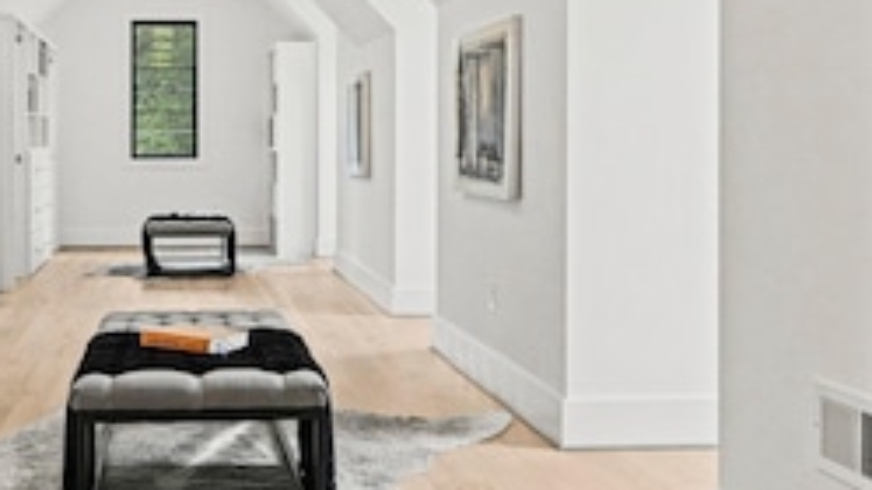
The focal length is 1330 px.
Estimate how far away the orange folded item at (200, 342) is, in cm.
417.2
